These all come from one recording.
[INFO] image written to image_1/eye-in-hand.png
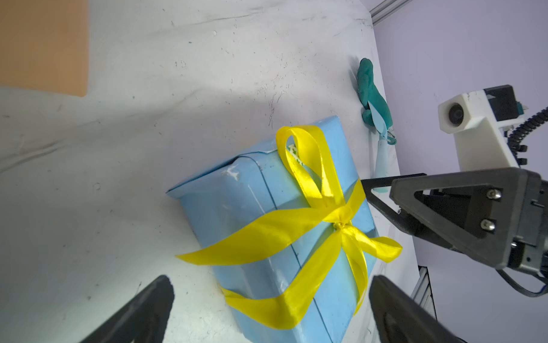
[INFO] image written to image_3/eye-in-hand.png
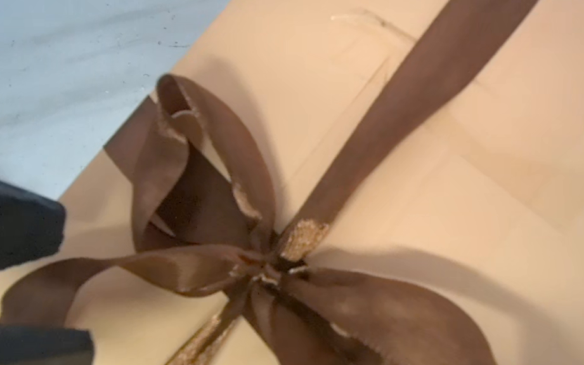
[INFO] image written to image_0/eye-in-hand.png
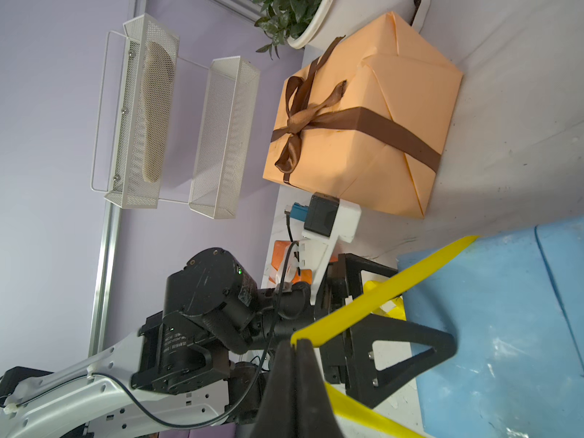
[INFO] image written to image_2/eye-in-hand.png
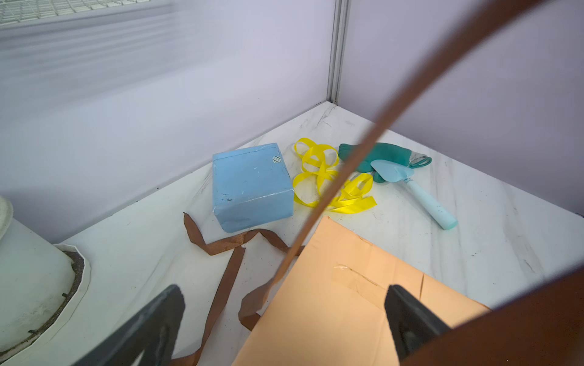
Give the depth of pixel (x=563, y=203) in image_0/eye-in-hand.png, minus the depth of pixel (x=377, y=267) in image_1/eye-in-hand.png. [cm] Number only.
-17.7
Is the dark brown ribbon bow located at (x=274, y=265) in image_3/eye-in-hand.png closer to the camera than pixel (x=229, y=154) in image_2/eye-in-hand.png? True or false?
true
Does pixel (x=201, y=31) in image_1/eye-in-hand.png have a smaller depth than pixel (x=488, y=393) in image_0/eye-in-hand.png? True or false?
false
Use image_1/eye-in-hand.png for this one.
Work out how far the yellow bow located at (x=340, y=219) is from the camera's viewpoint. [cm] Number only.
14.8
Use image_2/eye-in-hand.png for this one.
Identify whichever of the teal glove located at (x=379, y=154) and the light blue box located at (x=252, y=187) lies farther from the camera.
teal glove
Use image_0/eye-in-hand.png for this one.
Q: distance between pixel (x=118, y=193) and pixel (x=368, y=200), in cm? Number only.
54.7
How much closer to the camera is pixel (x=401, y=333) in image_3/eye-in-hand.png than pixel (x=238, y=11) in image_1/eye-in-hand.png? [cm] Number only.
14.2
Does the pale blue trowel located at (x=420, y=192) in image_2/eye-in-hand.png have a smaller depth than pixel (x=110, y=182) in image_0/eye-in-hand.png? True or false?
true
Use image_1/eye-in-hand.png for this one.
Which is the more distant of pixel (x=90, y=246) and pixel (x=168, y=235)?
pixel (x=168, y=235)
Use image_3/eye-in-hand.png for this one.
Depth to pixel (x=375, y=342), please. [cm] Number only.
8.8
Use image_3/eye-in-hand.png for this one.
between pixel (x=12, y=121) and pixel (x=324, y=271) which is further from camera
pixel (x=12, y=121)
